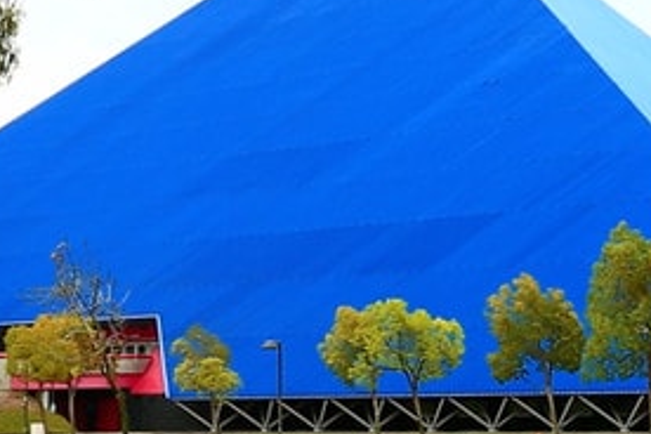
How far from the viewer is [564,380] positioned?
61651 millimetres

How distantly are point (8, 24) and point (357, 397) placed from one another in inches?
1947

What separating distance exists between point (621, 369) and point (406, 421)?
2631cm

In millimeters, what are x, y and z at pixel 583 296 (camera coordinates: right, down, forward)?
(11288, 3457, 59020)

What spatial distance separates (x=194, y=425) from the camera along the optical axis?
248ft

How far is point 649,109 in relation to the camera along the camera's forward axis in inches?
2609

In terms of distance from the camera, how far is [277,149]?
260 ft

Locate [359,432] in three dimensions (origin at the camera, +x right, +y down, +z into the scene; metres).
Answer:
(1.76, 10.91, 69.23)

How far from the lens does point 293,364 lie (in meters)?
68.9

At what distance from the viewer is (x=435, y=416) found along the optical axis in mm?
66671

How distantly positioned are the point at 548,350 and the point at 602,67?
21894 mm

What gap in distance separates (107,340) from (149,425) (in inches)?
1842

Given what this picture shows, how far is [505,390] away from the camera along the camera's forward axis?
62.1 m

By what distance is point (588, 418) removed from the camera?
63.1 metres

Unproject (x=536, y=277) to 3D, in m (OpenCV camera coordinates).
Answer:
(9.57, 2.73, 61.28)

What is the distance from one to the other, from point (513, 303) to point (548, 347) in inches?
84.9

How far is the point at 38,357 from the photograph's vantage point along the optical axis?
6180cm
